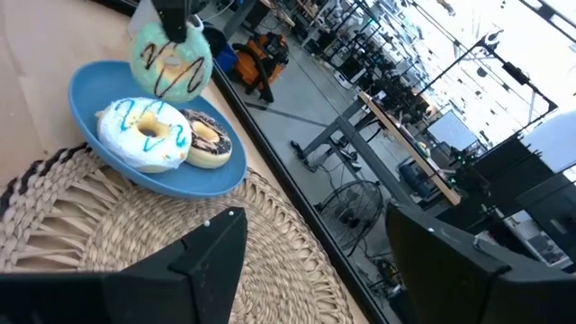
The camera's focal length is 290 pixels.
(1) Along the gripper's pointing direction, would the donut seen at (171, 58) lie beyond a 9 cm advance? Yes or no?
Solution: Yes.
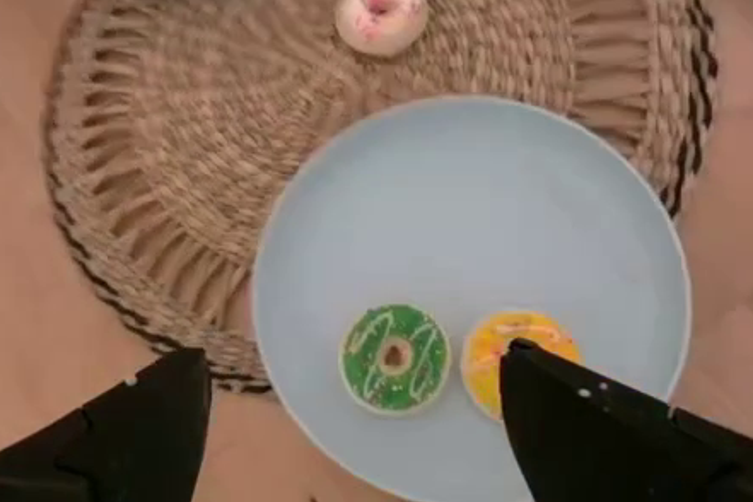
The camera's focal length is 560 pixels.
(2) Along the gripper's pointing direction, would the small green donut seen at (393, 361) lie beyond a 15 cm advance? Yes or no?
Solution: No.
